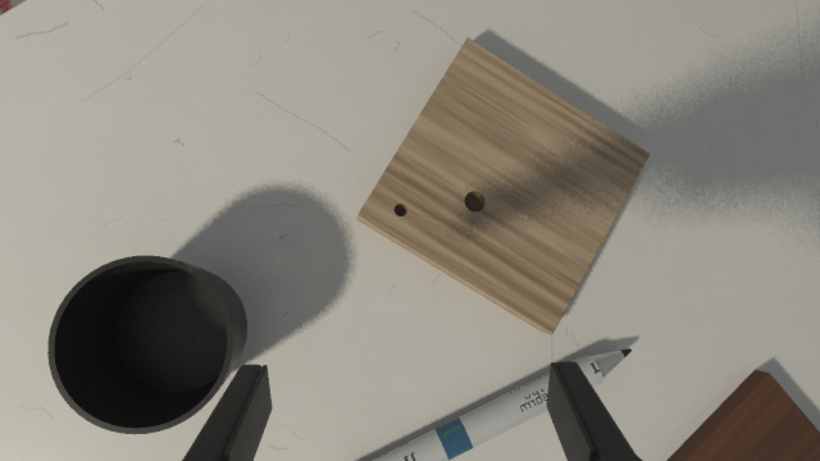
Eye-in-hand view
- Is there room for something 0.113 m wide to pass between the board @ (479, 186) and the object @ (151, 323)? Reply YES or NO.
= NO
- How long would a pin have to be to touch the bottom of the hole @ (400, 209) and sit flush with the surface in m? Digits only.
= 0.008
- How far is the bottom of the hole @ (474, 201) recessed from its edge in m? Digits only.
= 0.010
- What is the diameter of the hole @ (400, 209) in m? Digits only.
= 0.005
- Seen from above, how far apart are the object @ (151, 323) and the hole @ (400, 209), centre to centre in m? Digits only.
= 0.093
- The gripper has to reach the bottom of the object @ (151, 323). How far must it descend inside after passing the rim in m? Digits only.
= 0.034
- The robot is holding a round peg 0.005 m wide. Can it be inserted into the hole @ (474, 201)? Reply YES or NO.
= YES
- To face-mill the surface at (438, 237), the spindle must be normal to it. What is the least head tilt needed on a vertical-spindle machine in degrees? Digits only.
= 0
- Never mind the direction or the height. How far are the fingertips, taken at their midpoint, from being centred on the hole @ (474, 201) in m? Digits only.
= 0.064
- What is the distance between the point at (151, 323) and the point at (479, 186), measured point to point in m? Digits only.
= 0.133
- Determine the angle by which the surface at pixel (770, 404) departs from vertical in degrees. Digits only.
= 90
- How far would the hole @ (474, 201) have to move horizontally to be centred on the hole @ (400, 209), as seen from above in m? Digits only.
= 0.029
